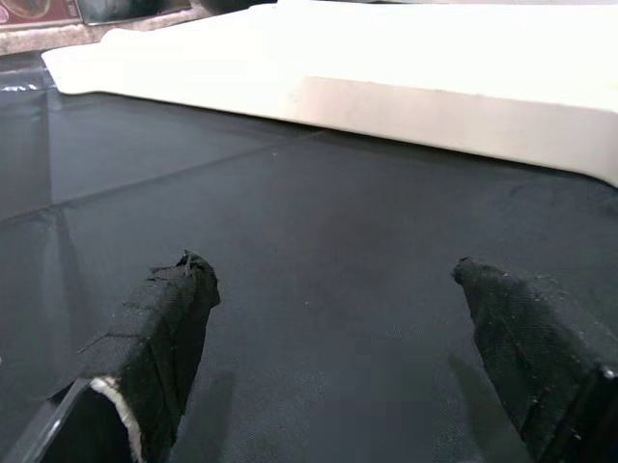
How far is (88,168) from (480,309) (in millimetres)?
254

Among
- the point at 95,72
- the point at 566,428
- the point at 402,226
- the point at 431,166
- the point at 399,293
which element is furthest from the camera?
the point at 95,72

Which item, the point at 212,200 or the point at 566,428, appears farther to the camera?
the point at 212,200

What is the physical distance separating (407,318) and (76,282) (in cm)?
13.9

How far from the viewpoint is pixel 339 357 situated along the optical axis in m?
0.137

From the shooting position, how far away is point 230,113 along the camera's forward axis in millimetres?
317

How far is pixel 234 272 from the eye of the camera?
173 millimetres

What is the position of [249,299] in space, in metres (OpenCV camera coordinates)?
(-0.025, 0.027, 0.160)

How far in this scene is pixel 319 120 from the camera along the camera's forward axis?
265 mm

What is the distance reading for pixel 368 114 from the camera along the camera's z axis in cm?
24.6

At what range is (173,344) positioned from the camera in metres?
0.075

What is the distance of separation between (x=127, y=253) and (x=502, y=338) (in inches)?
6.47

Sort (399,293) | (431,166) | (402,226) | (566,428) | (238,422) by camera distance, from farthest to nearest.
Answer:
(431,166), (402,226), (399,293), (238,422), (566,428)

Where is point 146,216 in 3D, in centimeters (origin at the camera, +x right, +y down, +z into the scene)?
(-8.9, -0.9, 21.1)

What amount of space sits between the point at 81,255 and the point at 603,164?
0.867ft

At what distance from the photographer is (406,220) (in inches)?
7.57

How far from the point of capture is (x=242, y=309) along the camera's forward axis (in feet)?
0.512

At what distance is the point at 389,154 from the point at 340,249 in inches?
3.48

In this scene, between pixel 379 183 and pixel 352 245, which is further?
pixel 379 183

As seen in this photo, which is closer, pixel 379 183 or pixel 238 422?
pixel 238 422

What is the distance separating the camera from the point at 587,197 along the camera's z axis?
0.199m

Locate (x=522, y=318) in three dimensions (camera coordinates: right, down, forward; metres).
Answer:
(0.040, 0.016, 0.075)

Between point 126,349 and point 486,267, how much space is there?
0.250ft
